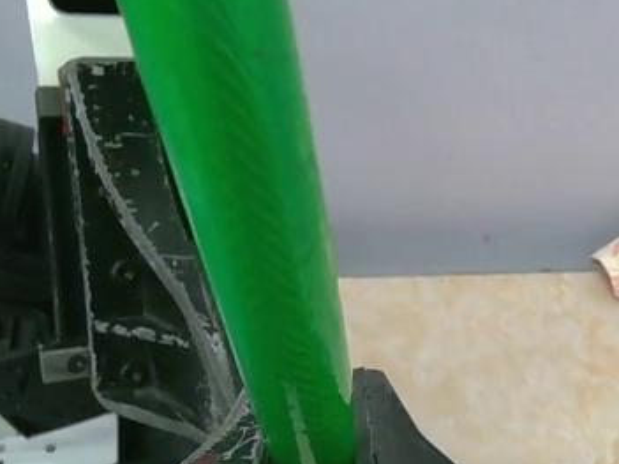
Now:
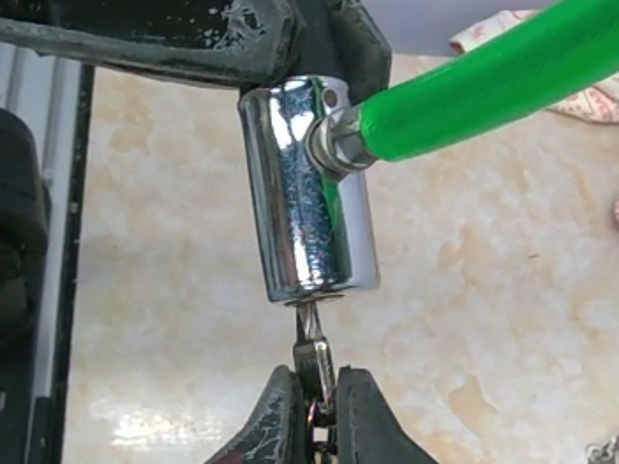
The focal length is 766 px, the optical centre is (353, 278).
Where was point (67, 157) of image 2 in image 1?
hidden
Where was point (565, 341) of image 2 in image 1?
out of view
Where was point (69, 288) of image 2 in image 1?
out of view
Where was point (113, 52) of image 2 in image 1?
moved
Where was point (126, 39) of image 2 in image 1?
moved
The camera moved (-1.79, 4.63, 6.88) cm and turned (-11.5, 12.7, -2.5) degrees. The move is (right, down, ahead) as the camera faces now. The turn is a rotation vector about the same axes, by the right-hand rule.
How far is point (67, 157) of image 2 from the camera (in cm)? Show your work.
Same point in image 1: hidden, so can't triangulate
Estimated depth ≈ 52.7 cm
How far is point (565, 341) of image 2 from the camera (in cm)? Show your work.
Same point in image 1: out of view, so can't triangulate
Estimated depth ≈ 52.1 cm
